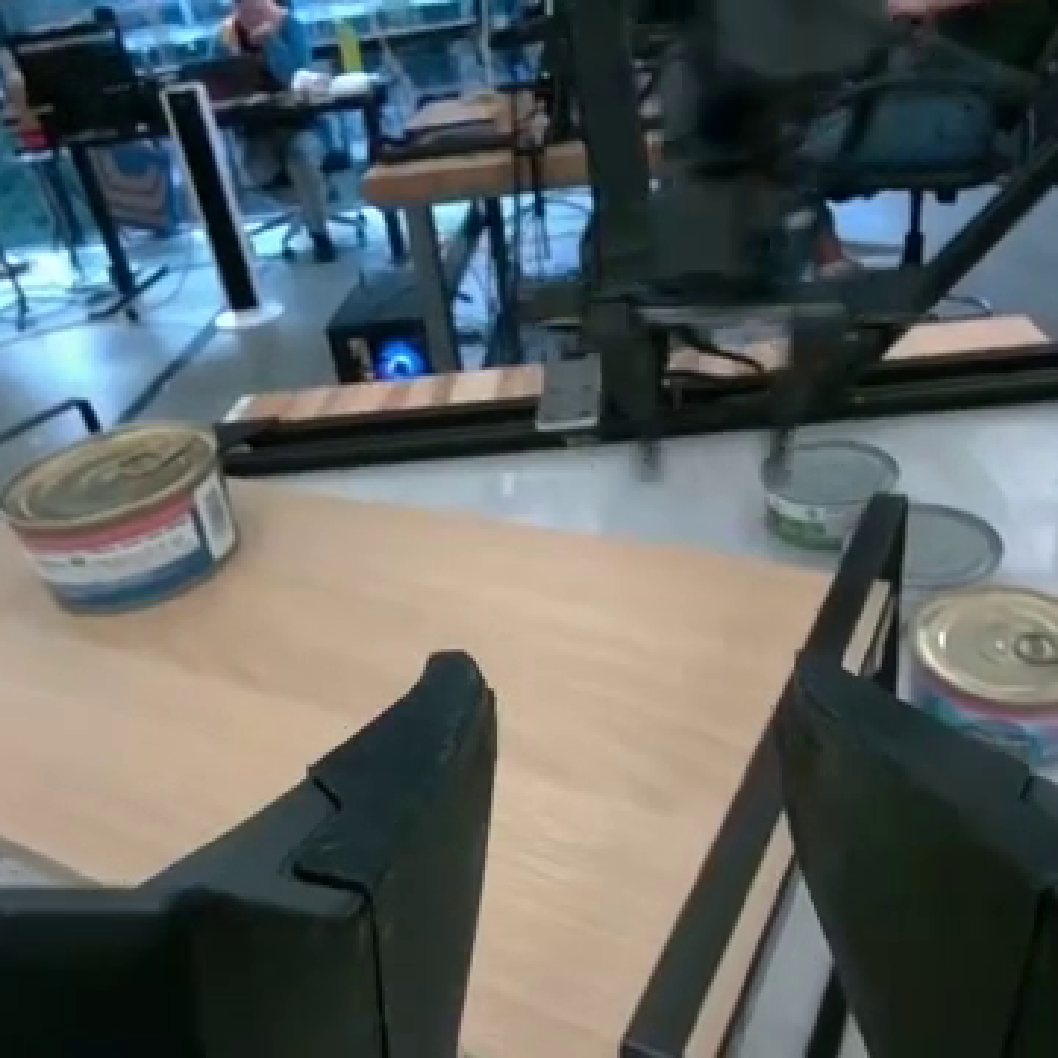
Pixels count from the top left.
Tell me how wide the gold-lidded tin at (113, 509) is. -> 0.075 meters
